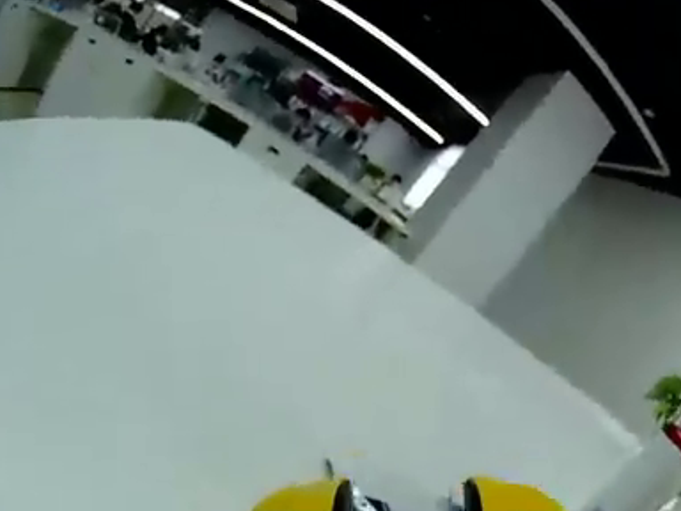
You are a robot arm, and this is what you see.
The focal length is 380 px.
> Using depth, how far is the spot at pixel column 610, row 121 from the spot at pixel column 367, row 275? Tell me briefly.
Looks like 10.4ft.
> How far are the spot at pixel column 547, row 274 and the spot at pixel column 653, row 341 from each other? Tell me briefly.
Estimated: 4.5ft.
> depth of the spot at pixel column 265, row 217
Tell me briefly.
Depth: 1.6ft.
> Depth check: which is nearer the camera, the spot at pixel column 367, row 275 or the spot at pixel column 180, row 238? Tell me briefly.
The spot at pixel column 180, row 238 is closest.
